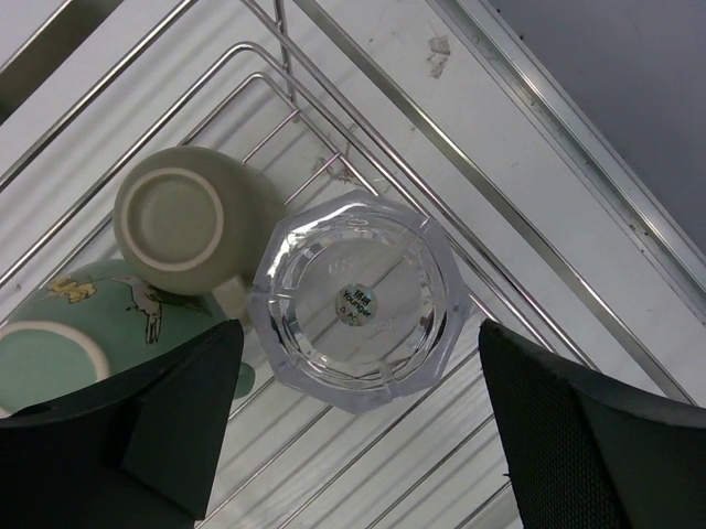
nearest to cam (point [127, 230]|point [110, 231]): Point [127, 230]
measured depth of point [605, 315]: 9.4 inches
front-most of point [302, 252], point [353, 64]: Point [302, 252]
